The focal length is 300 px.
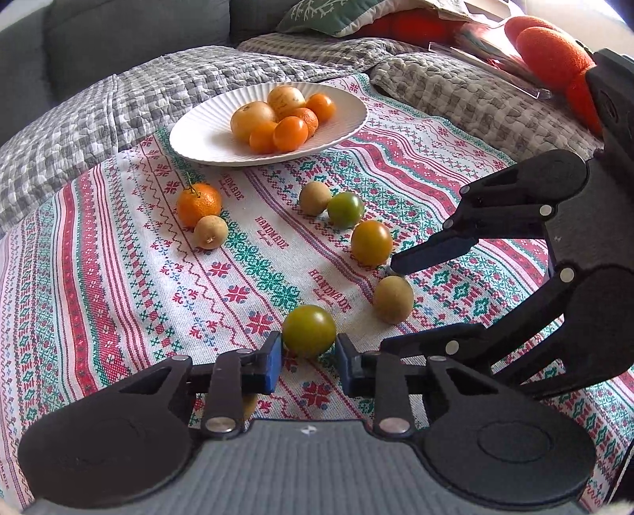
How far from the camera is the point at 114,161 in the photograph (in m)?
0.295

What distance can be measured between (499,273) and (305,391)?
160 mm

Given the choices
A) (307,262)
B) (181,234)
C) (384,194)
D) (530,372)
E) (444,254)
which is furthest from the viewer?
(384,194)

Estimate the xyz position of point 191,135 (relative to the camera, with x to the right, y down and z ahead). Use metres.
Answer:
(-0.126, -0.148, 0.279)

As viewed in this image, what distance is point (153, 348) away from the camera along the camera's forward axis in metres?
0.159

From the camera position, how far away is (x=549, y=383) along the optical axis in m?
0.076

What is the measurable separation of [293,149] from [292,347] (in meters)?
0.185

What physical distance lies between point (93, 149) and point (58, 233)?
0.137 m

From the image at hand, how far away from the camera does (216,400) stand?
0.072m

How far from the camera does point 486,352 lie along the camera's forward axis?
10.4 cm

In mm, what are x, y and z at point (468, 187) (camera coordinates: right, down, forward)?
(101, -53, 162)

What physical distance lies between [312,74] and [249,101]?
13.0cm

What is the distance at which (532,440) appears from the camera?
0.042 m

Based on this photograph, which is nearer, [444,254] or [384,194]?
[444,254]

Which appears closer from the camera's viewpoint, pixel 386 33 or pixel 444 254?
pixel 444 254

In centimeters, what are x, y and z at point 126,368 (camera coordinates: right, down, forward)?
(-11.3, 6.1, 15.2)

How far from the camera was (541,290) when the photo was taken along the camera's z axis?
96 millimetres

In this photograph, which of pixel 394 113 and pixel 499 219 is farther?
pixel 394 113

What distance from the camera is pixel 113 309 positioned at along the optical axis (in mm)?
176

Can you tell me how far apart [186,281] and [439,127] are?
1.114ft

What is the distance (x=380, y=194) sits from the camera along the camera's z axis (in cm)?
25.0

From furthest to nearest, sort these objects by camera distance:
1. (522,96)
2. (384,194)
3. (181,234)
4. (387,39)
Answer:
(387,39) > (522,96) > (384,194) > (181,234)

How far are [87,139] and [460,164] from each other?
466 millimetres
